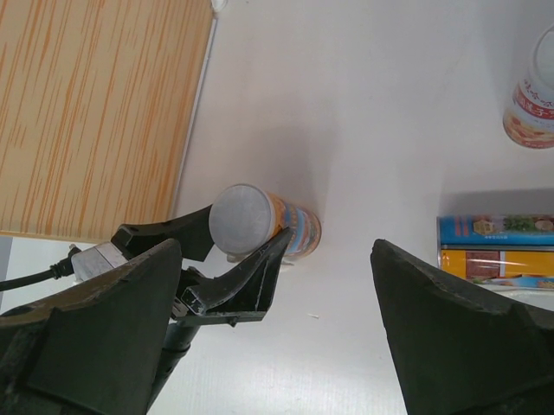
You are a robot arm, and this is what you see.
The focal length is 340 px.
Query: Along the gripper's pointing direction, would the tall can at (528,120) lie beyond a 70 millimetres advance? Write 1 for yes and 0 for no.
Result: 1
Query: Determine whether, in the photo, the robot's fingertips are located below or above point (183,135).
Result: In the photo, the robot's fingertips are below point (183,135).
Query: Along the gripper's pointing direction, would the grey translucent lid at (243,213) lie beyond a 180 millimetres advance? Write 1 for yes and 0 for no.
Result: 0
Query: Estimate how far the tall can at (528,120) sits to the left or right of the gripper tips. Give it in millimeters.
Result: Should be 220 millimetres to the right.
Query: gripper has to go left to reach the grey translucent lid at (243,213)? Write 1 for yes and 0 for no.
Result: 1
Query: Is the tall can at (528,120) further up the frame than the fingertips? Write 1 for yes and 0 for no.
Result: 1.
